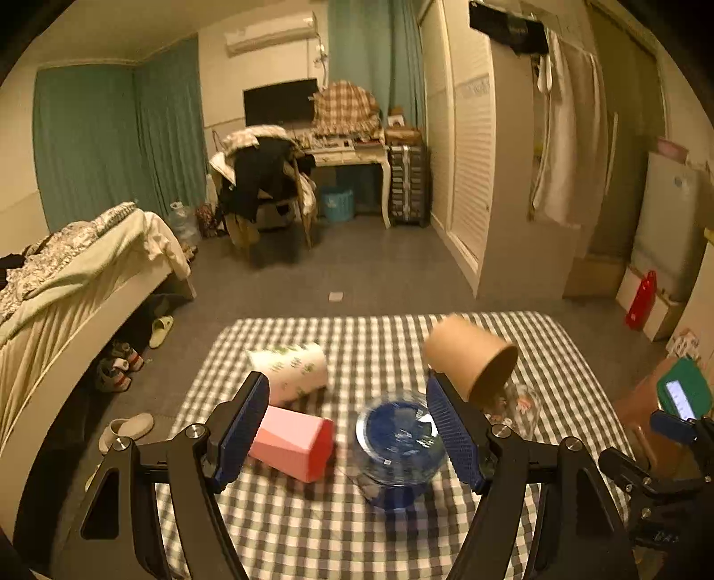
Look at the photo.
Of the blue cup located at (400, 451) and the checked tablecloth located at (379, 338), nearest the camera position is the blue cup.
Of pixel (326, 219) and pixel (387, 296), nearest the camera position is pixel (387, 296).
The actual distance between pixel (527, 210) and the checked tablecloth located at (379, 338) is close to 114.7 cm.
Of pixel (502, 359) and pixel (343, 304), the camera is farther from pixel (343, 304).
Along the camera's viewing axis, pixel (509, 211) is 105.7 cm out.
The camera sees pixel (527, 210) at a depth of 103.9 cm.
